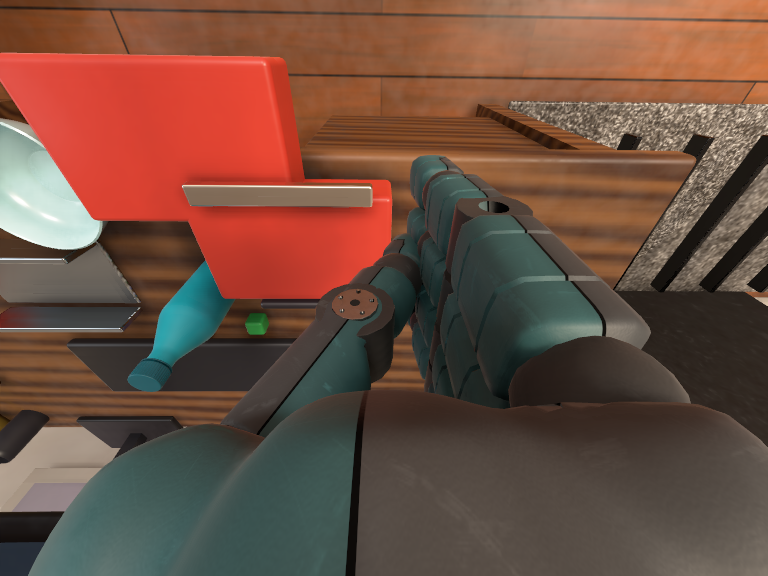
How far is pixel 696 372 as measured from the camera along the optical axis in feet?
3.346

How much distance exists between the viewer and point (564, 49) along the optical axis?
859 mm

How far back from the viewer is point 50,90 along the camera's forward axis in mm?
232

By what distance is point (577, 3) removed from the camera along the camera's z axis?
79.7 cm

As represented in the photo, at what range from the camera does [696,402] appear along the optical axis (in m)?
0.929

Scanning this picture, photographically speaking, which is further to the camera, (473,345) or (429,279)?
(429,279)

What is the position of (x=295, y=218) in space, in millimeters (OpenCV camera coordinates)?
(-94, -74, 303)

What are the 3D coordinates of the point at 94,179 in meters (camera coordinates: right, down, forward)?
(-0.280, -0.105, 0.276)

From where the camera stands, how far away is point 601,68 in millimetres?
888

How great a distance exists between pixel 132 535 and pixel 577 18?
1264 mm

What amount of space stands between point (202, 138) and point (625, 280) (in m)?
1.761

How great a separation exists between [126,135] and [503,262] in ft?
1.120

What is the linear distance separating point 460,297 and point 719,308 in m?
1.919

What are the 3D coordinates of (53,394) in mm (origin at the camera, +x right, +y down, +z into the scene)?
(-774, 249, 668)

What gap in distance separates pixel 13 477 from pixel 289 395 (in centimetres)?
178.4

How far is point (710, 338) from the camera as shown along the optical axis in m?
1.147

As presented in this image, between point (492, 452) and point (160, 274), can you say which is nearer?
point (492, 452)

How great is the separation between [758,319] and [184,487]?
2.042 m

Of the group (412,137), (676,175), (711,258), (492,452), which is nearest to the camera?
(492,452)

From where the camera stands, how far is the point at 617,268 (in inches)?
18.05

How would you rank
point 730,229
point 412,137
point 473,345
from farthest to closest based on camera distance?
point 730,229
point 412,137
point 473,345

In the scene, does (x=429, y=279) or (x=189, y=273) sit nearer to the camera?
(x=429, y=279)

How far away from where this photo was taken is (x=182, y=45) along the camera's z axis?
2.771 feet
